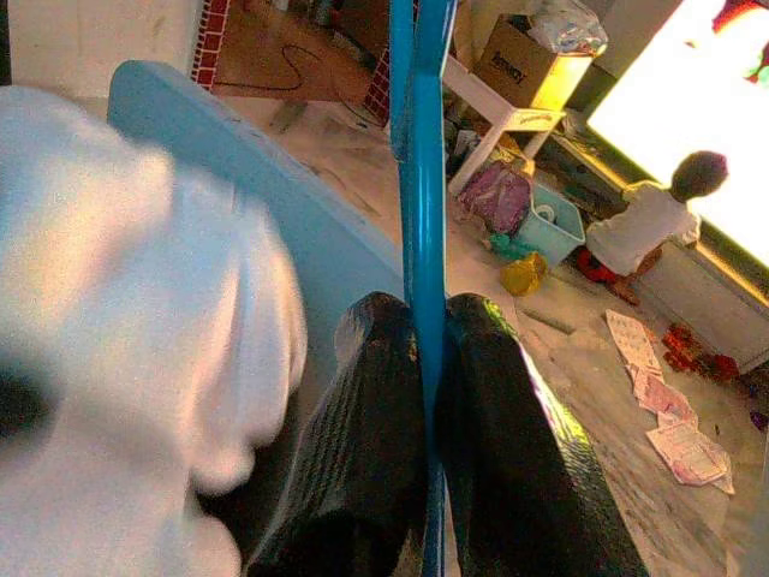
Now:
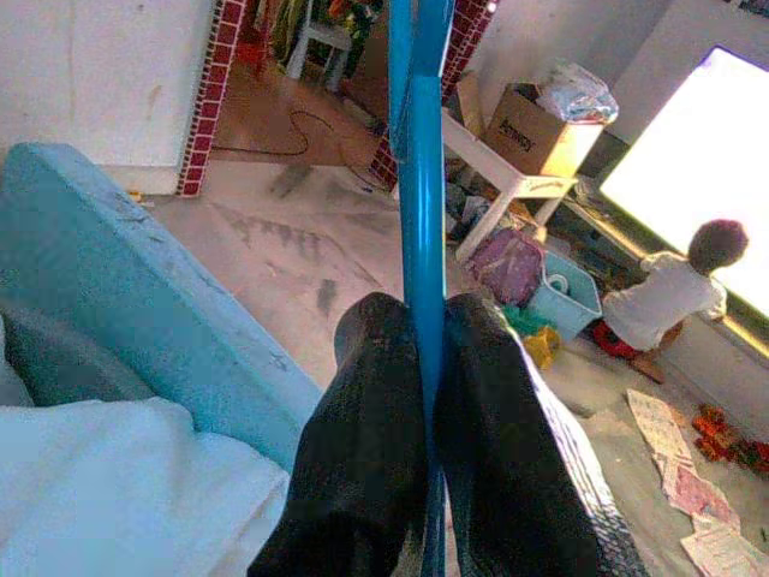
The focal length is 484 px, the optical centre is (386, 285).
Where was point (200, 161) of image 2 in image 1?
hidden
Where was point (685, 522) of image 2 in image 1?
[651, 418]
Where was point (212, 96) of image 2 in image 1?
[213, 28]
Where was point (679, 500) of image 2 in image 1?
[647, 402]
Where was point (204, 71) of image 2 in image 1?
[206, 2]
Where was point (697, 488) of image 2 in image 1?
[663, 393]
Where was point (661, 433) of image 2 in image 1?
[635, 348]
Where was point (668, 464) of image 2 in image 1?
[639, 373]
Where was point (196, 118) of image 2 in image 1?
[199, 50]
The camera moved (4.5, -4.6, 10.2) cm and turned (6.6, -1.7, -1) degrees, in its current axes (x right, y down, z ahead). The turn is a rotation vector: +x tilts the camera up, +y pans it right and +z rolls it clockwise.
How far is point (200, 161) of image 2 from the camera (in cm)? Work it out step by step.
Match in image 1: hidden, so can't triangulate
Estimated depth: about 136.8 cm
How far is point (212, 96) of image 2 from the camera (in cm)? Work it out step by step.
Match in image 1: (213, 28)
Lens distortion: small
Corrected for the turn = (213, 28) rotated by (-6.6, 1.7, 1) degrees = (241, 95)
Shift in x = 241 - 212 = 29 px
Pixels from centre = 241 - 386 = -145 px
Depth = (focal length * move right - pixels from centre * move ahead) / shift = (484 * 4.5 - (-145) * 10.2) / 29 = (2178 - (-1479)) / 29 = 3657 / 29 = 126.1 cm
